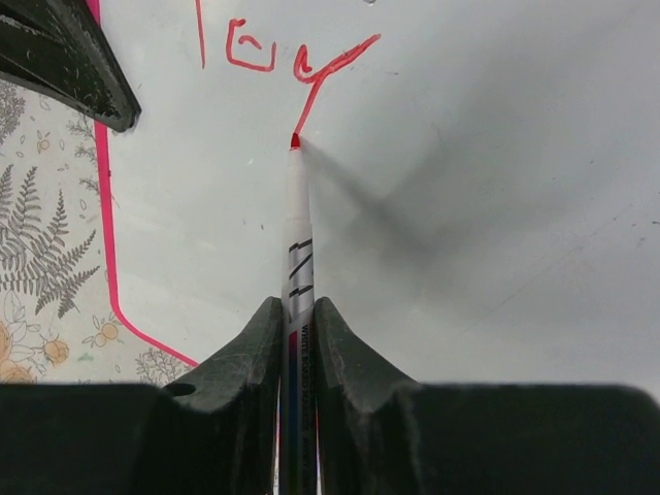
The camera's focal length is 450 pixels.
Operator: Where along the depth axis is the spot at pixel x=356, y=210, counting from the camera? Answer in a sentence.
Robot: I'd say 17.0 cm.
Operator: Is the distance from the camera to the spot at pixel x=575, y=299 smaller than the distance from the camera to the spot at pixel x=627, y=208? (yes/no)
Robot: no
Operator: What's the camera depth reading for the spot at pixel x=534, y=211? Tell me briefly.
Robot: Depth: 14.6 cm.
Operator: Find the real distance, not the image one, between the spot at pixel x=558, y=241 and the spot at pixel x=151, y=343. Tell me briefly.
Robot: Best guess: 25.7 cm.
